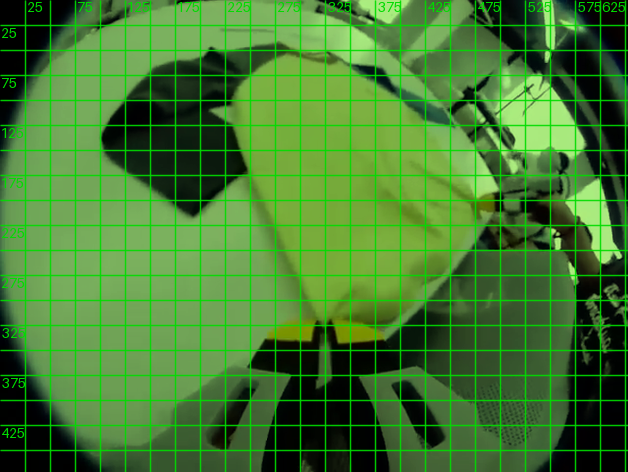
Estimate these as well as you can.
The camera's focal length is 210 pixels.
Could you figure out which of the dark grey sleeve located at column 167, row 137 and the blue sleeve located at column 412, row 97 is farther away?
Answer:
the blue sleeve
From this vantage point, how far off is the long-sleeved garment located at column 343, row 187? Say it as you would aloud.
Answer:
eighteen centimetres
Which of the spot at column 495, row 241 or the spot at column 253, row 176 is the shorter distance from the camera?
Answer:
the spot at column 253, row 176
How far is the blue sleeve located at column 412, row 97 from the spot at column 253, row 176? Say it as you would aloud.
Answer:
forty-seven centimetres
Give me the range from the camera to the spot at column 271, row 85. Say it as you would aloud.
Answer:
nineteen centimetres
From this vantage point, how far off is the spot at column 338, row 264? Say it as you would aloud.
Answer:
fifteen centimetres
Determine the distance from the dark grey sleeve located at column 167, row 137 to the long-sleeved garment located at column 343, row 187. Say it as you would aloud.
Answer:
sixteen centimetres
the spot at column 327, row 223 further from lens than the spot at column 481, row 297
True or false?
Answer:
false
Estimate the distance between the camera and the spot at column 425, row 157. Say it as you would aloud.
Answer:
twenty-eight centimetres
